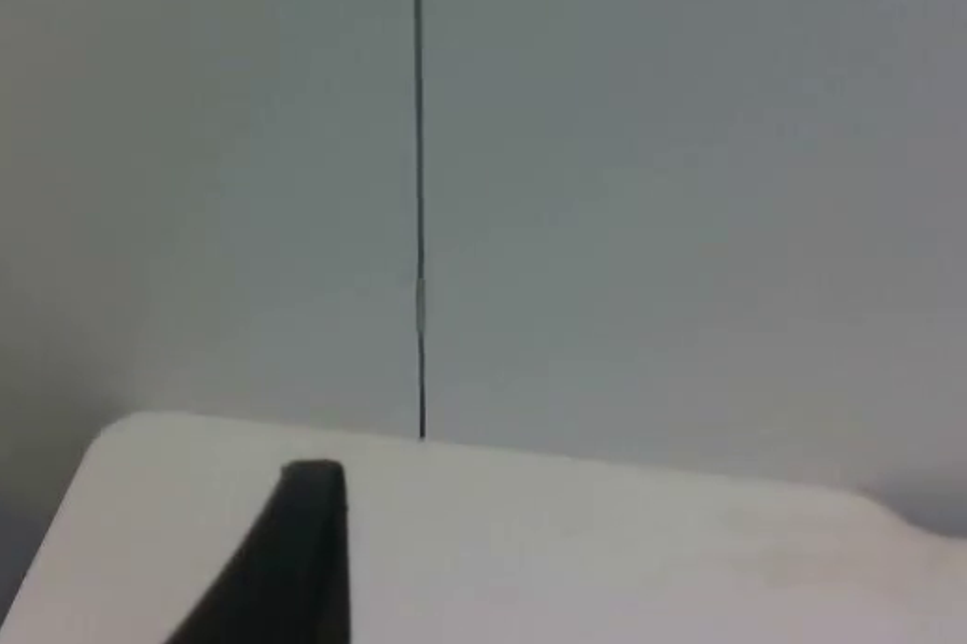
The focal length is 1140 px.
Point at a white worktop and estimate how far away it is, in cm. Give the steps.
Pixel: (615, 546)
Edge pixels: (51, 530), (919, 530)
Apparent size = 919 − 51 = 868 px
Actual size ≈ 52.7 cm
Depth = focal length × actual size / apparent size = 1140 × 52.7 / 868 = 69.2 cm
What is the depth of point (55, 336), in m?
0.753
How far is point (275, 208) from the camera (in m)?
0.649
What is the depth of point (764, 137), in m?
0.565
